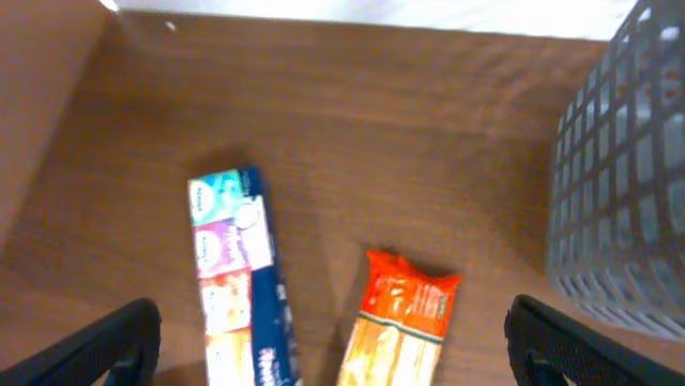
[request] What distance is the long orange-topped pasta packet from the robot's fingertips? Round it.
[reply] Roughly 25 cm
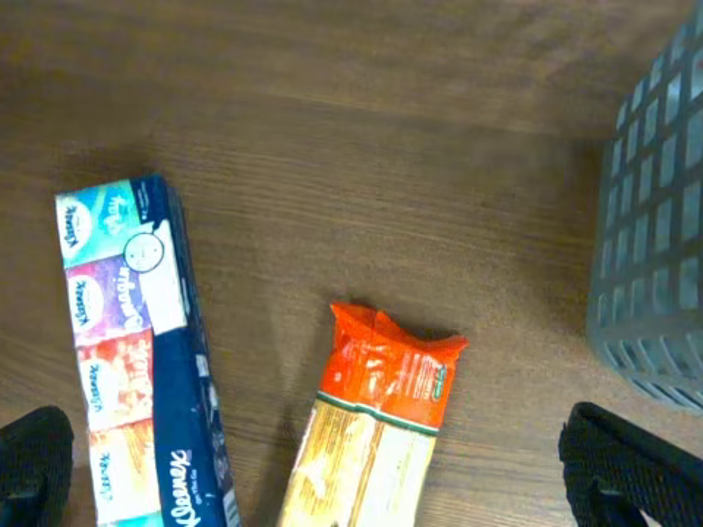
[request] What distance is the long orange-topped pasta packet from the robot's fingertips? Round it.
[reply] Roughly 22 cm
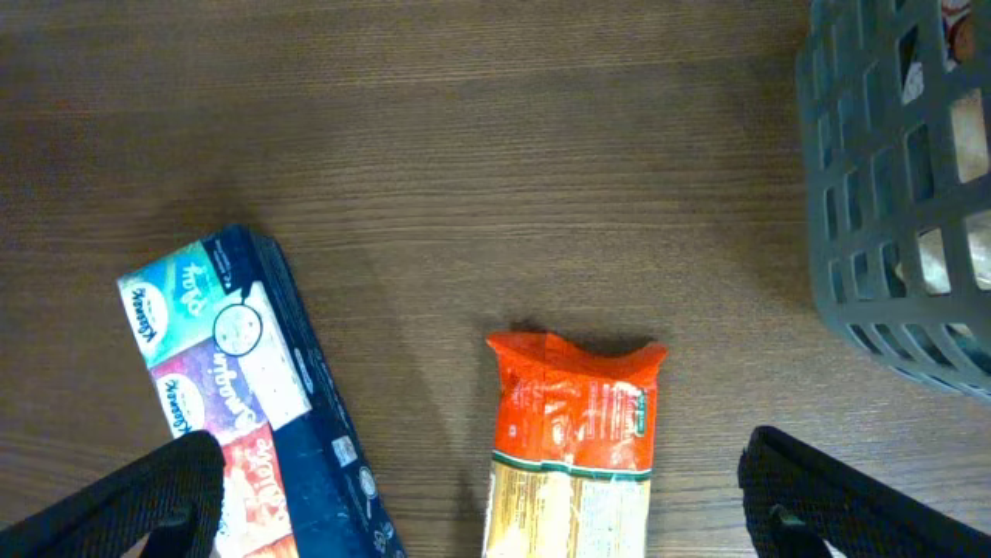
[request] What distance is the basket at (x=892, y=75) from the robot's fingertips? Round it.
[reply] Roughly 20 cm
